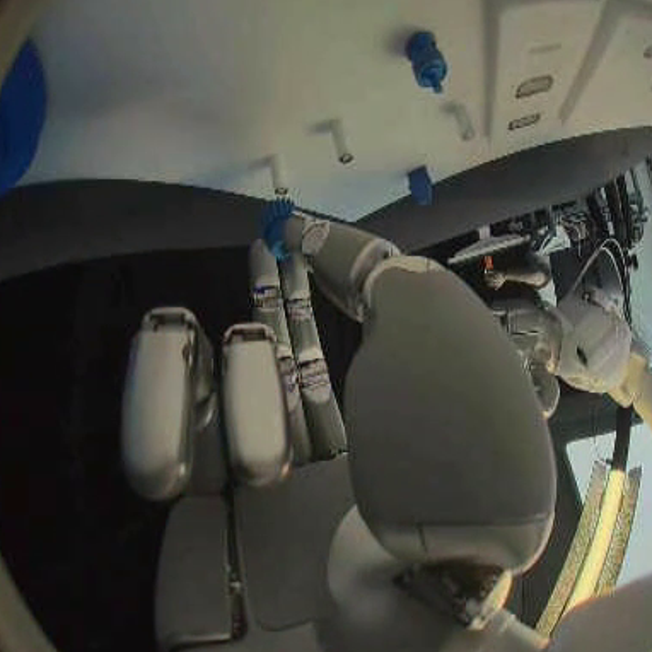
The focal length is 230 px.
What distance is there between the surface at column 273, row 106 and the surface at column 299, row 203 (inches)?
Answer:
4.3
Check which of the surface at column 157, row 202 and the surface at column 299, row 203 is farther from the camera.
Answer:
surface at column 299, row 203
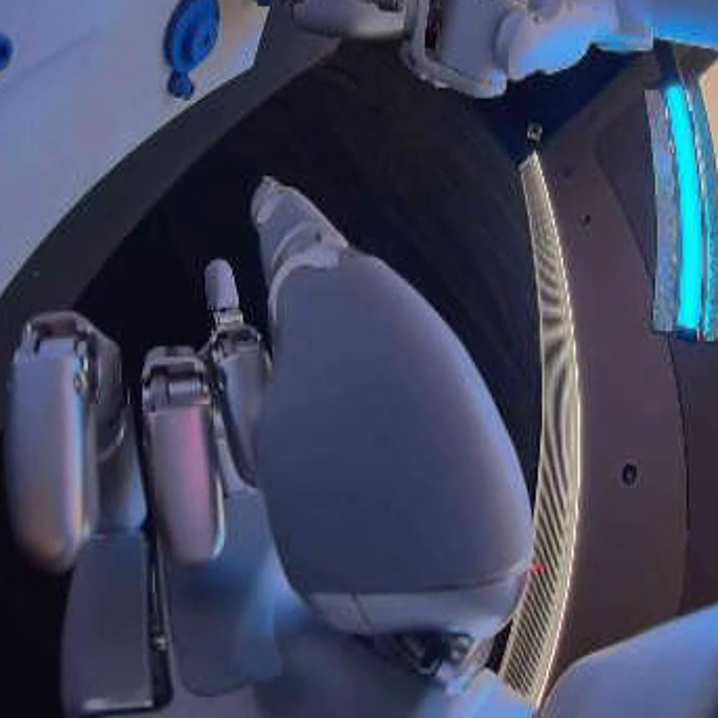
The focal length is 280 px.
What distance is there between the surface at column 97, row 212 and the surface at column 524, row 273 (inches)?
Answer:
76.7
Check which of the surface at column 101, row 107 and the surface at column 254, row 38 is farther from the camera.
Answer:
surface at column 254, row 38
